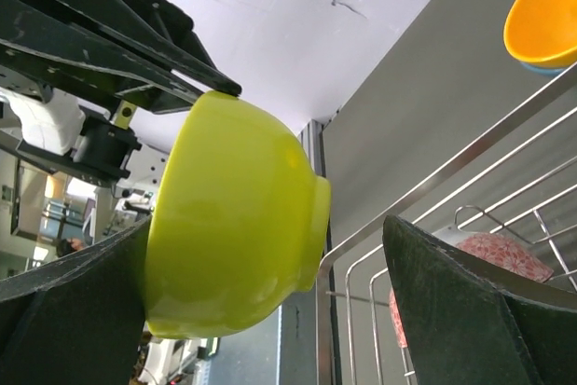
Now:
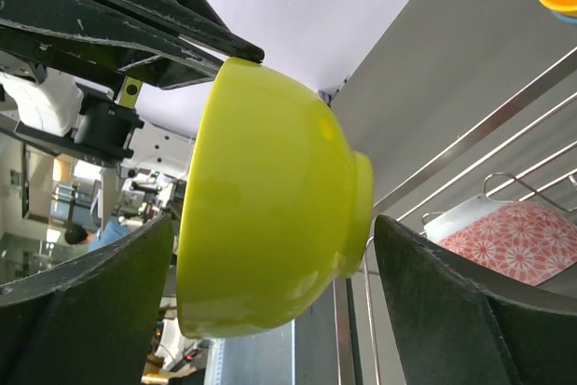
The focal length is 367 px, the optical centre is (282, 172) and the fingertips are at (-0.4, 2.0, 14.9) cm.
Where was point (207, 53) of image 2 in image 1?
[192, 86]
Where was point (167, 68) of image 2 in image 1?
[159, 96]
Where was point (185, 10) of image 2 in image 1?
[176, 49]
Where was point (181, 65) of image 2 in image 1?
[170, 94]
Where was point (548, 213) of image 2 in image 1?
[509, 245]
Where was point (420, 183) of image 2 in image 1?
[400, 211]
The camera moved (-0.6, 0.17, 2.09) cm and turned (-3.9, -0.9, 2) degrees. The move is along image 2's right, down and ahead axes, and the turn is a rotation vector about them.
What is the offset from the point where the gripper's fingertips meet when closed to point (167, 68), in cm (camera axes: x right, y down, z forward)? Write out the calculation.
Match in image 1: (159, 96)
Lens distortion: small
With the camera's turn undone = (159, 96) rotated by (3.9, 0.9, -2) degrees = (160, 74)
Shift in x = 160 − 167 = -7 px, too small to triangulate
Estimated depth ≈ 18.4 cm
Right of the camera = (x − centre x) × depth / focal length = (167 − 282) × 18.4 / 367 = -5.8 cm
Down from the camera = (y − centre y) × depth / focal length = (68 − 172) × 18.4 / 367 = -5.2 cm
From the fingertips = (right, down, depth) − fingertips = (-5.8, -5.2, 18.4) − (-0.4, 2.0, 14.9) = (-5.4, -7.2, 3.5) cm
Is that point where the fingertips would close? no
